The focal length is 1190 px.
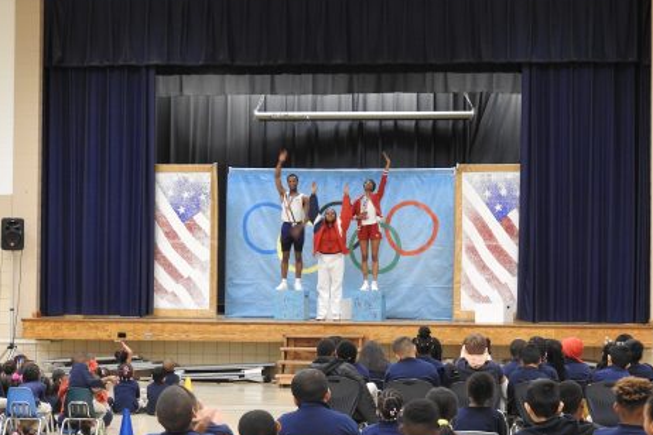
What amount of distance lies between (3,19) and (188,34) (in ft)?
10.6

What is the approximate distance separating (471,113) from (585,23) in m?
2.42

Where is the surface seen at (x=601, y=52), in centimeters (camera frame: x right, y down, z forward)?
(438, -262, 1896)

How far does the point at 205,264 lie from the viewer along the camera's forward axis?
20056 mm

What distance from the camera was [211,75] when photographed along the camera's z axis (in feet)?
67.1

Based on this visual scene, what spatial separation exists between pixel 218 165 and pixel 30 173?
3.27 metres

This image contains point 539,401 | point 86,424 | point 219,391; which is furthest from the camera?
point 219,391

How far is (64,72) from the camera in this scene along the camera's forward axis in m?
20.2

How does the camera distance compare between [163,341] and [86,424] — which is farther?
[163,341]

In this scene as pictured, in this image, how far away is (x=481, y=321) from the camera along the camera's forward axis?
18.9m

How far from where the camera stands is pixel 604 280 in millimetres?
19037

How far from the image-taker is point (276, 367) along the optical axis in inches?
770

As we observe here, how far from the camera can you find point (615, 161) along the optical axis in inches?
753

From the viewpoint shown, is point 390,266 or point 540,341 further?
point 390,266

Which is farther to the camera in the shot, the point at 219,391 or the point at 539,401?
the point at 219,391

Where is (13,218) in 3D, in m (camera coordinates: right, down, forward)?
(-5.24, 0.01, 19.89)

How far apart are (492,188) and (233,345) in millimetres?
5062

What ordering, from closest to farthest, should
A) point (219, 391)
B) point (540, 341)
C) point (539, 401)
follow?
point (539, 401)
point (540, 341)
point (219, 391)

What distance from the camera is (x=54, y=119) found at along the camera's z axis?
20232mm

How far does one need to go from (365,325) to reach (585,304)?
360cm

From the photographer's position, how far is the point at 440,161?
2069 cm

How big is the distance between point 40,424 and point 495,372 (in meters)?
4.98

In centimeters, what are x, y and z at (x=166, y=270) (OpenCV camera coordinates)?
(-272, 90, 2012)
